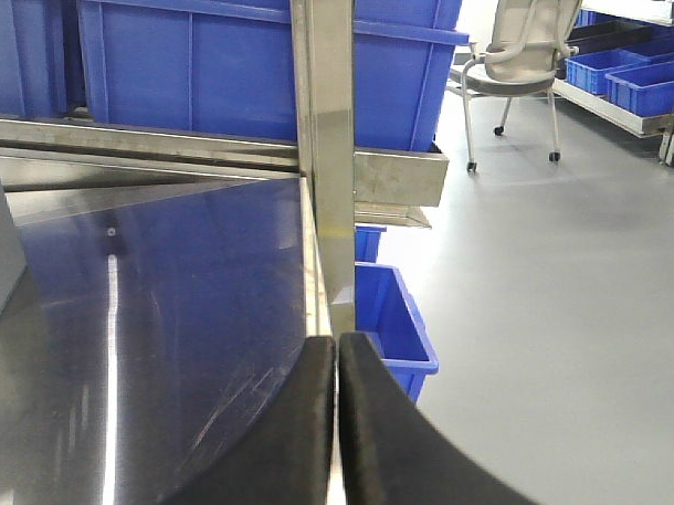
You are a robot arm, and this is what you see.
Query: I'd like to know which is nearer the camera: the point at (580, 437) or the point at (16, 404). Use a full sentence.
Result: Between the point at (580, 437) and the point at (16, 404), the one closer to the camera is the point at (16, 404).
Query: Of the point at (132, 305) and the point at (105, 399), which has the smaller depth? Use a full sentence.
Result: Between the point at (132, 305) and the point at (105, 399), the one that comes first in depth is the point at (105, 399).
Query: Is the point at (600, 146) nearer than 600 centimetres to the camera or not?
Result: Yep
